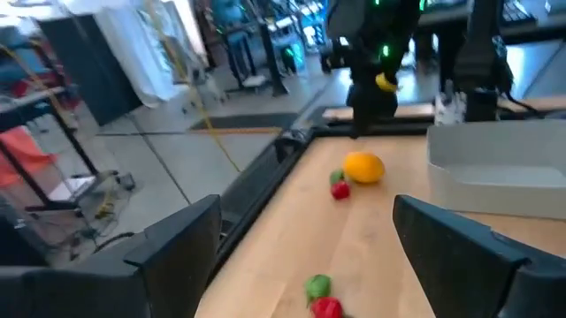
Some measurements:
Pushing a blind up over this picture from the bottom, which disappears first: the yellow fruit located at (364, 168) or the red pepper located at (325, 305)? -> The red pepper
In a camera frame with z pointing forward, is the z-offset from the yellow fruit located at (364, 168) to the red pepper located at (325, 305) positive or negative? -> Negative
